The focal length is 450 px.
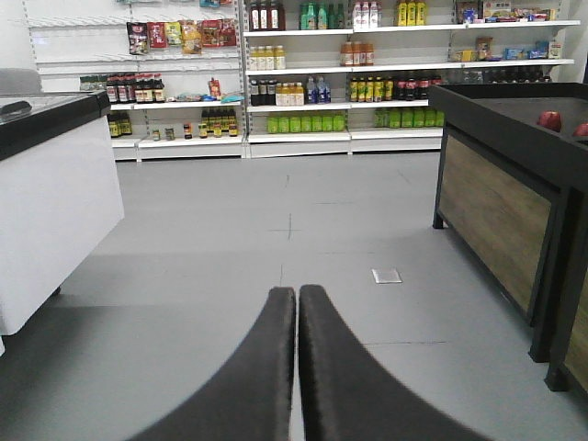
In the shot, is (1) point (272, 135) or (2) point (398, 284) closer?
(2) point (398, 284)

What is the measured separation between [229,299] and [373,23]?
2813 mm

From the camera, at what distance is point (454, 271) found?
6.726 feet

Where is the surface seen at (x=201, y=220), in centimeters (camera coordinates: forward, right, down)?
(270.2, -53.3, 9.0)

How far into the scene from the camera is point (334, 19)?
12.616ft

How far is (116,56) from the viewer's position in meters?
4.054

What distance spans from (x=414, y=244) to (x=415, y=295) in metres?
0.474

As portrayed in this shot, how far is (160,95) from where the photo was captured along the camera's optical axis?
3.931m

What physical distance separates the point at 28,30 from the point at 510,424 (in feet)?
14.909

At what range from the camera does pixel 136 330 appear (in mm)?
1725

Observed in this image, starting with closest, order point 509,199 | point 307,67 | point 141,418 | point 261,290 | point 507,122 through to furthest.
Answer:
1. point 141,418
2. point 507,122
3. point 509,199
4. point 261,290
5. point 307,67

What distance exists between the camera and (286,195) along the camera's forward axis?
307.9cm

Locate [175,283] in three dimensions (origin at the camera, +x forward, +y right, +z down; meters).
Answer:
(2.032, -0.514, 0.346)

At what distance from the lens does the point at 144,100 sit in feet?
12.913

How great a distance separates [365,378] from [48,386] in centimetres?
169.2

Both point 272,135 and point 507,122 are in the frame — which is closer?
point 507,122

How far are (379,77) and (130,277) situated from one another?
2.838 m

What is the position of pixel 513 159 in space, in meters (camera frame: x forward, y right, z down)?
(1.456, 0.706, -0.148)

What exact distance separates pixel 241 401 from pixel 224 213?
2760mm

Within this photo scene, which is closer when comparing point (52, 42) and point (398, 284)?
point (398, 284)

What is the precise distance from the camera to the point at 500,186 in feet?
5.528

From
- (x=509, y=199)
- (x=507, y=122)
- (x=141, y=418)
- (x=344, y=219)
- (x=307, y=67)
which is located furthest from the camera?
(x=307, y=67)

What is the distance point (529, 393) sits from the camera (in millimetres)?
1363
